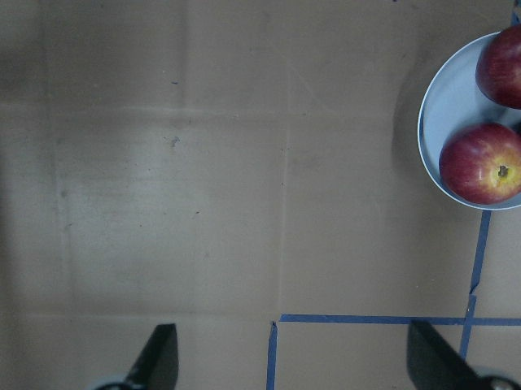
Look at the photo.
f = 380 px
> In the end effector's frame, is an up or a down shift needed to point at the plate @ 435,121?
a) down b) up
b
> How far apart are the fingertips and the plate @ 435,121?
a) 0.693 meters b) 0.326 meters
b
